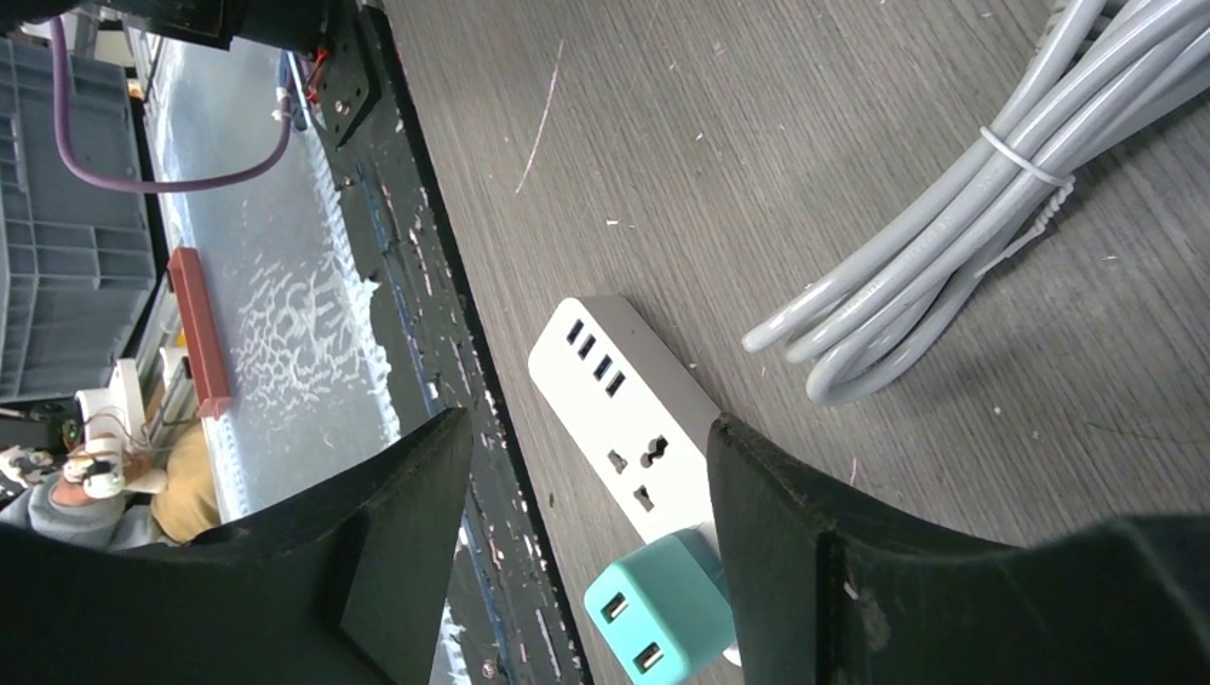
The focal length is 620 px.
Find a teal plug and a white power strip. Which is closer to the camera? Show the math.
Teal plug: at (657, 602), depth ≈ 19.1 cm
White power strip: at (637, 413), depth ≈ 24.7 cm
Depths: 19.1 < 24.7
Closer: teal plug
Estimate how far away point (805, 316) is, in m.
0.17
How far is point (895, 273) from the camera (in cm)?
16.0
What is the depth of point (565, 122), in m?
0.31
